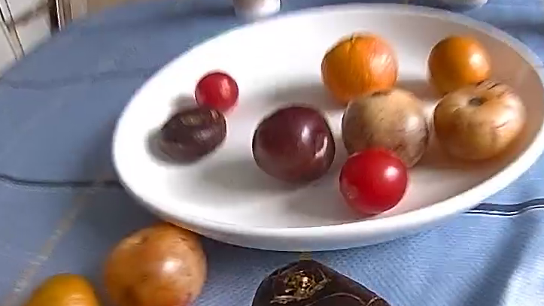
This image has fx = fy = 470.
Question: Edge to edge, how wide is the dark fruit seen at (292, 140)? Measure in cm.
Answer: 3.9 cm

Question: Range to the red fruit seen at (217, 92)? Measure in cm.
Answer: 28.9 cm

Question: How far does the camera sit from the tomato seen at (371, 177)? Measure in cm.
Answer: 19.7 cm

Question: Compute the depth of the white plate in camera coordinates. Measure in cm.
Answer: 23.9 cm

